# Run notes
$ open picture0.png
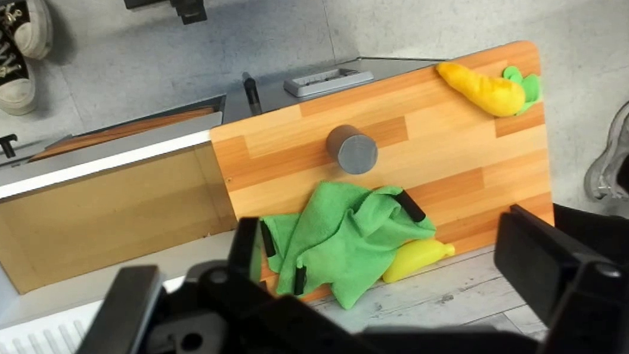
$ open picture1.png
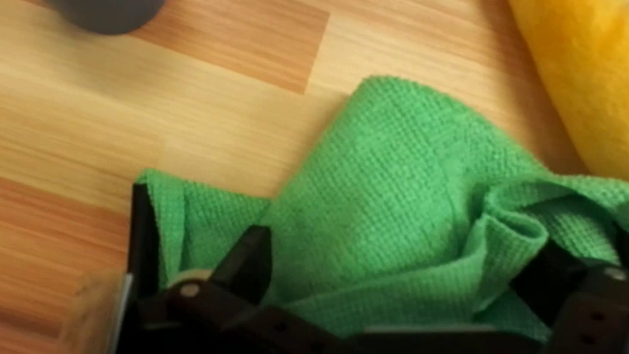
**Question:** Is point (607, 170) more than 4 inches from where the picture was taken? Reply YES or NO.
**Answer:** YES

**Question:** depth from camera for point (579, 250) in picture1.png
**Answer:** It's 5.3 inches away.

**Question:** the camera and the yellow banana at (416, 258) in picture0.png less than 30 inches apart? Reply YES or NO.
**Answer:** YES

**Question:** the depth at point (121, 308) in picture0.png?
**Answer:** It's about 3.9 inches away.

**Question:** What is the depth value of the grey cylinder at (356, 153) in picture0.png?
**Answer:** The depth is 18.2 inches.

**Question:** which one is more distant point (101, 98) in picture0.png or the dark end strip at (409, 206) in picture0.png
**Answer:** The farther one is point (101, 98) in picture0.png.

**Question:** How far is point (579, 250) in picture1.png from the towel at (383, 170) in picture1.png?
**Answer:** About 2.5 inches apart.

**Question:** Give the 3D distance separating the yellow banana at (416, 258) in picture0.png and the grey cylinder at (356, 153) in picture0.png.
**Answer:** Approximately 6.6 inches.

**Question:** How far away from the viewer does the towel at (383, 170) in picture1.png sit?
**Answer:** Its depth is about 5.7 inches.

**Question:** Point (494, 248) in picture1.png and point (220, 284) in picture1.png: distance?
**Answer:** Around 3.3 inches, point to point.

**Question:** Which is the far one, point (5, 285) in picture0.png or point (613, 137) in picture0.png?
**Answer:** point (613, 137) in picture0.png

